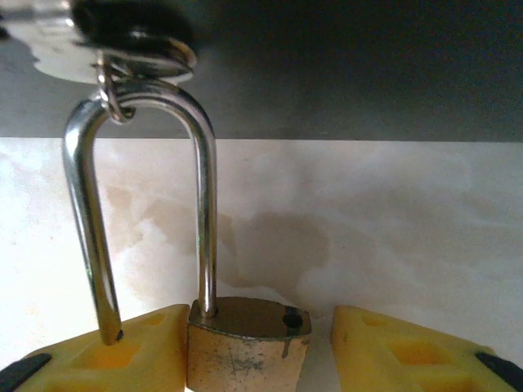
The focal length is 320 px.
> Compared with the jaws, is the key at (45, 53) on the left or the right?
Left
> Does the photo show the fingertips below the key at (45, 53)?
Yes
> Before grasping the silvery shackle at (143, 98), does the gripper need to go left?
Yes
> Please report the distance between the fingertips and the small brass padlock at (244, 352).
Approx. 0.020 meters
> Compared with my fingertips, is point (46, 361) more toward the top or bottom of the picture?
Bottom
